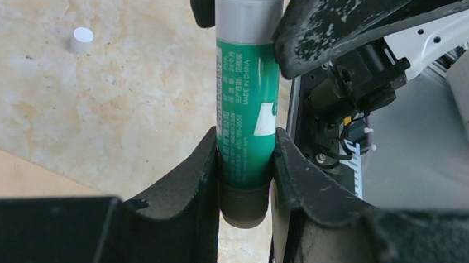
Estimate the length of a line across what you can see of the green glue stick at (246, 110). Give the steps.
Real span ~ 1.8 cm
Endpoints: (217, 110), (276, 110)
Span in pixels = 276 - 217 = 59 px
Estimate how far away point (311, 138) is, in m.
0.485
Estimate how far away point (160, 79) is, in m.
0.418
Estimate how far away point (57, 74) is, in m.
0.355
